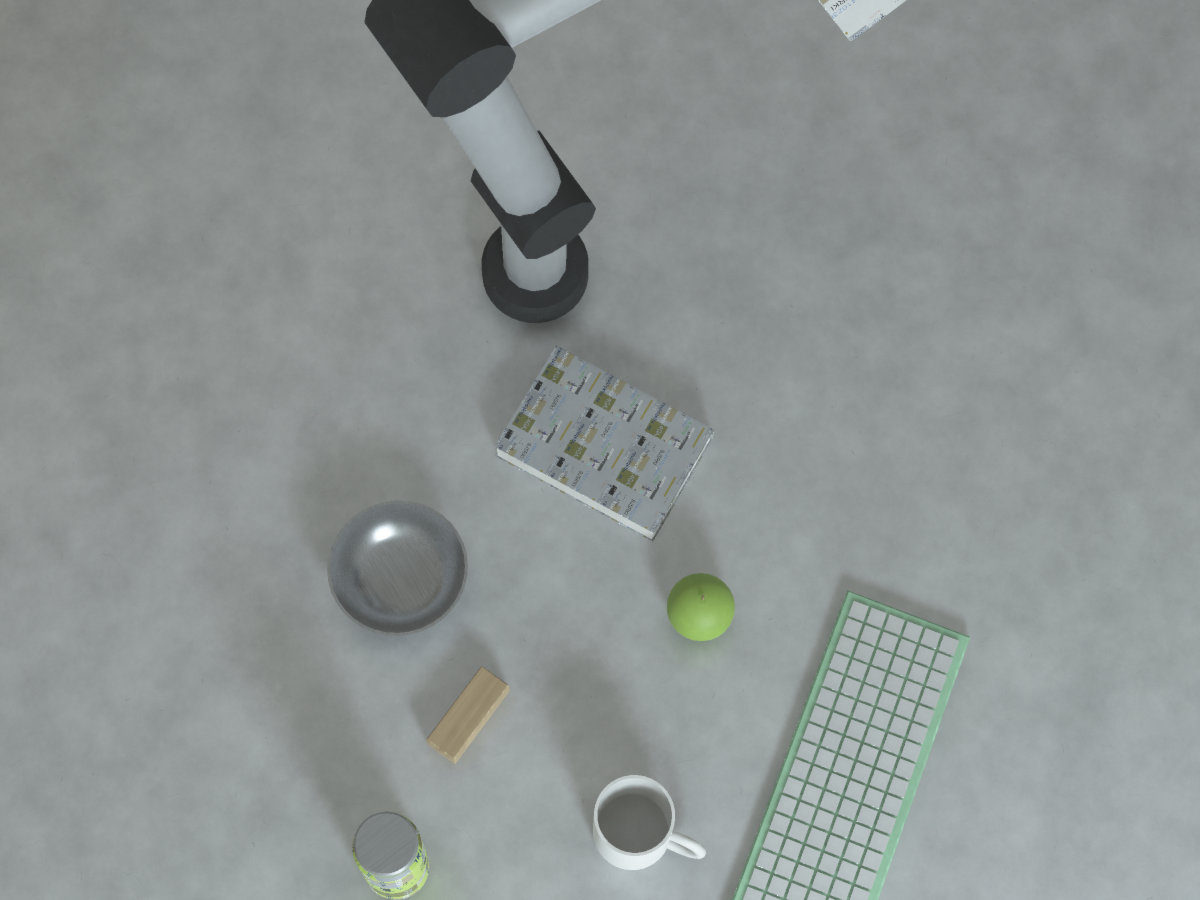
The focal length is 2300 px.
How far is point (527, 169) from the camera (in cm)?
208.4
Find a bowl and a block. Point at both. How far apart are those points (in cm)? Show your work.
Bowl: at (397, 568), depth ~ 231.2 cm
Block: at (468, 715), depth ~ 224.1 cm
Offset across the image ~ 15.8 cm
Depth offset = 231.2 - 224.1 = 7.1 cm
Straight-line distance = sqrt(offset across the image**2 + depth offset**2) = sqrt(15.8**2 + 7.1**2) = 17.3 cm
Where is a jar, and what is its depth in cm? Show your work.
Position in the image: (391, 855)
Edges: (361, 870), (421, 840)
Span in the image = sqrt((421 - 361)**2 + (870 - 840)**2) = 67 px
Real span ~ 6.0 cm
Distance = focal length * real span / span in the image = 2300 * 6.0 / 67 = 206.0 cm
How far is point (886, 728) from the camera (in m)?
2.255
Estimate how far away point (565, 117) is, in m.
2.479
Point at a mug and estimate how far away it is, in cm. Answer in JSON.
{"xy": [638, 824], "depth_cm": 223.4}
